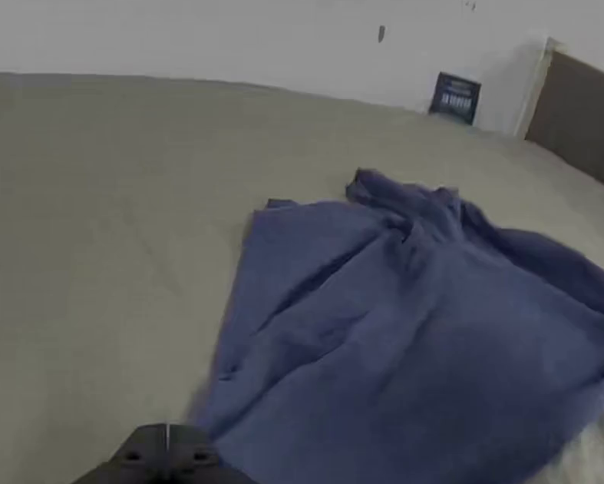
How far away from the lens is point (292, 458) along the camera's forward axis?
0.240 metres

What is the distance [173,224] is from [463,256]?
309 millimetres

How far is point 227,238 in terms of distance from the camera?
0.416 meters

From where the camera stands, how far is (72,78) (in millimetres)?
787

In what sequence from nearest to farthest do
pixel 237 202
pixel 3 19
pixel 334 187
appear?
pixel 237 202
pixel 334 187
pixel 3 19

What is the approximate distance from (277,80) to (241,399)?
3.068 ft

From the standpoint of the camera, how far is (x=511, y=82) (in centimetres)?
129.3

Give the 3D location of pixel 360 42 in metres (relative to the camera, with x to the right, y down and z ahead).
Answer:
(0.175, -0.508, 1.068)

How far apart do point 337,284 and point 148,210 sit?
0.665 ft

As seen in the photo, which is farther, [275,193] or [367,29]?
[367,29]

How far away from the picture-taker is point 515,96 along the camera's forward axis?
132.7 centimetres

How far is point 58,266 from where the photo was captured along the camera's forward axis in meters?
0.317

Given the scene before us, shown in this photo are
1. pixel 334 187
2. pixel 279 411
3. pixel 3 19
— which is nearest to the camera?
pixel 279 411

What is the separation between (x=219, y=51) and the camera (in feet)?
3.150

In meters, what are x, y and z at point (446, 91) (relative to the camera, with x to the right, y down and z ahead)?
(0.448, -0.435, 1.231)

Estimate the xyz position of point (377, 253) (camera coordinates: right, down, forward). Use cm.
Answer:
(7.3, 1.0, 42.0)

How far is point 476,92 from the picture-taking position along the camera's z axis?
1268 mm

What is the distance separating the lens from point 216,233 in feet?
1.375

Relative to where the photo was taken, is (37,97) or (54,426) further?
(37,97)

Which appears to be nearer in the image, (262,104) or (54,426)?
(54,426)

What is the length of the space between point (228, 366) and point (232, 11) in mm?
891

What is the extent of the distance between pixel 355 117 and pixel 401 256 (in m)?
0.580

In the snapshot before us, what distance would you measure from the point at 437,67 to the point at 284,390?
116.2 cm
